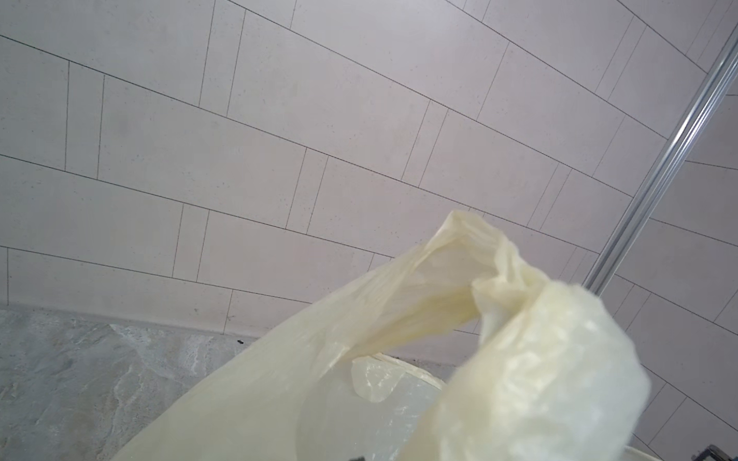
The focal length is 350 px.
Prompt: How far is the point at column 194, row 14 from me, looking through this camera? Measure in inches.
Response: 18.9 inches

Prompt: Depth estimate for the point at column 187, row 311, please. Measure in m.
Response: 0.573 meters

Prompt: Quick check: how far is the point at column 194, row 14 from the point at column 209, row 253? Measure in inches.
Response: 12.2 inches

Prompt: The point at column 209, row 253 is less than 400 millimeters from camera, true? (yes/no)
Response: no

